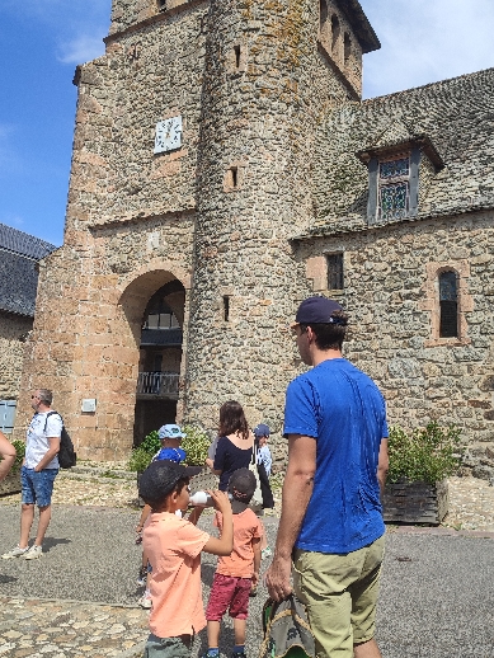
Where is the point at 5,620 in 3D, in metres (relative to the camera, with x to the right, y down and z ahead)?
(-1.78, 2.15, 4.37)

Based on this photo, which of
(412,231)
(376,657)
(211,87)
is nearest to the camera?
(376,657)

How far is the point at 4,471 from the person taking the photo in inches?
197

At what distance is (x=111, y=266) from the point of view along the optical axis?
1684 cm

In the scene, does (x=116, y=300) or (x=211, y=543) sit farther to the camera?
(x=116, y=300)

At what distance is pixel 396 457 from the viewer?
843cm

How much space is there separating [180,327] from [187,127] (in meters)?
8.59

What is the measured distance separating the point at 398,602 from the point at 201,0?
1712cm

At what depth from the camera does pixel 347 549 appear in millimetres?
2348

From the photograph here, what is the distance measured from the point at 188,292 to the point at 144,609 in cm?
1122

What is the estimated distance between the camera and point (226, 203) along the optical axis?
14.2 meters

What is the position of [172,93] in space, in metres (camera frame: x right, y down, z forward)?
(-2.17, -6.84, 17.01)

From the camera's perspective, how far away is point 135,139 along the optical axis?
17.5 metres

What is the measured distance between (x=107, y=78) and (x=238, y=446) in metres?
16.5

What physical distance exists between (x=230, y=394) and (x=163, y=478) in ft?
34.2

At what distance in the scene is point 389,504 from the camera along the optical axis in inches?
324

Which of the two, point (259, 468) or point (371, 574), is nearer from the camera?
point (371, 574)

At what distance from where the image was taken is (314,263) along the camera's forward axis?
14267 mm

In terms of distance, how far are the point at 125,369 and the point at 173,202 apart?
4.95 metres

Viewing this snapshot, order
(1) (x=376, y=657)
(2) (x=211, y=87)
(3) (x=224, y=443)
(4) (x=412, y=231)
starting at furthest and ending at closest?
(2) (x=211, y=87) > (4) (x=412, y=231) > (3) (x=224, y=443) > (1) (x=376, y=657)

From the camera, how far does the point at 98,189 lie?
57.2ft

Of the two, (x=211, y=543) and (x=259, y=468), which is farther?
(x=259, y=468)

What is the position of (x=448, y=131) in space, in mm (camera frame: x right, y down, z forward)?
(5194, -5079, 14886)
